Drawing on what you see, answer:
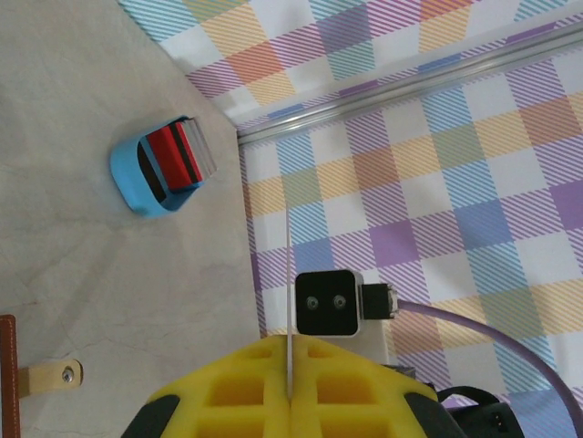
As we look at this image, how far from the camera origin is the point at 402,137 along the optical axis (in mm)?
808

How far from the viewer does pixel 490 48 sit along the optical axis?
752 millimetres

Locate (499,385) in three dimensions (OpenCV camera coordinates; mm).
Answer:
(390, 301, 646)

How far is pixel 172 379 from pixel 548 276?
0.674 metres

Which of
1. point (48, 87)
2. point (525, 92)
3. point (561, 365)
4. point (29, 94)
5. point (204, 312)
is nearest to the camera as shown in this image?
point (29, 94)

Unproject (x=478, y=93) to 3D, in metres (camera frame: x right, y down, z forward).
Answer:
(0.422, -0.278, 0.778)

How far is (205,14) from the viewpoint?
0.566 metres

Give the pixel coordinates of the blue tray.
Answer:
(150, 174)

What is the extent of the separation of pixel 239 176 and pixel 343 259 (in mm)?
299

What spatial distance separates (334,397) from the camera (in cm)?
7.1

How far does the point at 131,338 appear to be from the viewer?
389 mm

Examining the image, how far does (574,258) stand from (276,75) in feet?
2.193

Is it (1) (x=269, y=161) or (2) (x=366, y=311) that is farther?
(1) (x=269, y=161)

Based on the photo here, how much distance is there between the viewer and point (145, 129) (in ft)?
1.654

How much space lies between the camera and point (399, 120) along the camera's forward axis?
81.8 centimetres

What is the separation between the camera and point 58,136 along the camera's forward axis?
1.170 feet

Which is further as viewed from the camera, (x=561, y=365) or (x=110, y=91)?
(x=561, y=365)

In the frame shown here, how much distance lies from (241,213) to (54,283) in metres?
0.480
